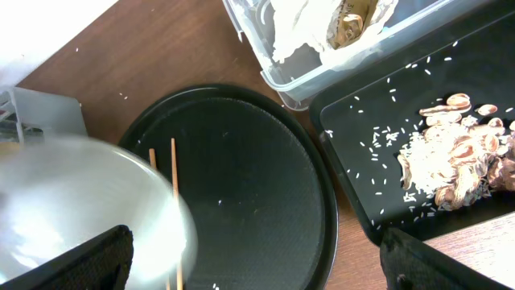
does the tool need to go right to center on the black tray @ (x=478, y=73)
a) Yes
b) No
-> a)
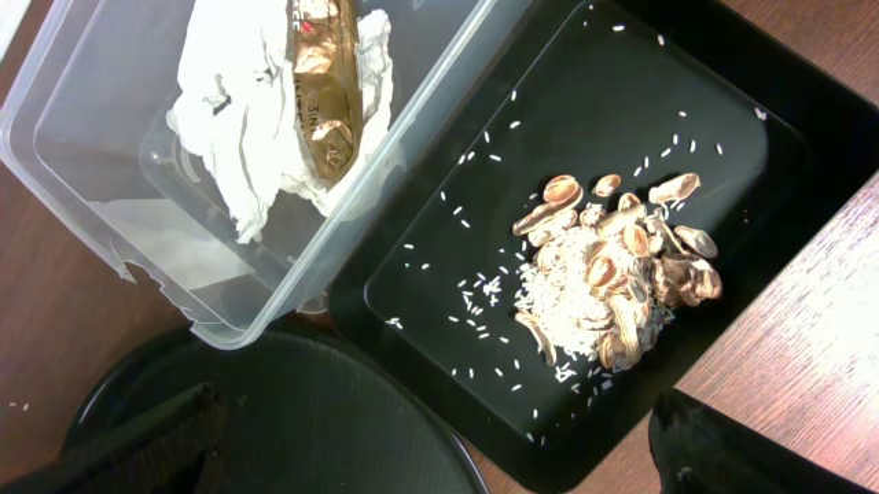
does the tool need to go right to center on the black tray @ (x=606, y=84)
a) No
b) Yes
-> b)
